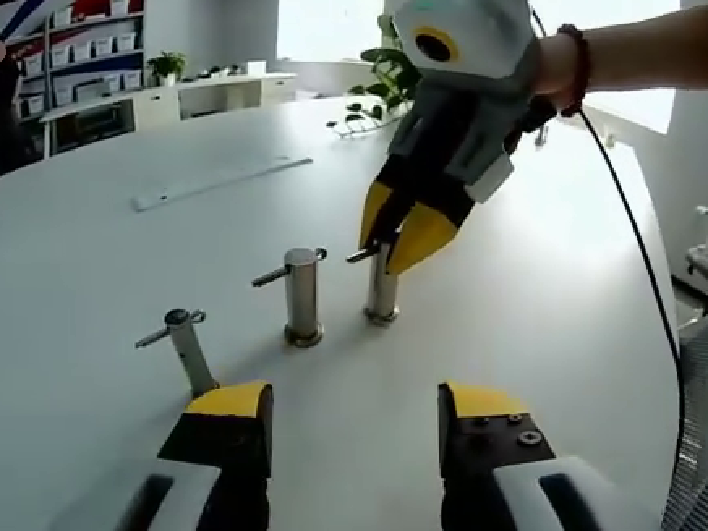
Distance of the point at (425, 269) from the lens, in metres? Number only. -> 0.310
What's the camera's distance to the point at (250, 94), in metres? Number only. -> 3.042
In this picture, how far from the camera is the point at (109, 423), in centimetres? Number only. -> 15.1
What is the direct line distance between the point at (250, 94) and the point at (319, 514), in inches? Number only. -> 141.1
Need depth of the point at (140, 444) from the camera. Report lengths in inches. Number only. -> 5.8
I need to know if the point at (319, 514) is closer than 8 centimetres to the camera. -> No.
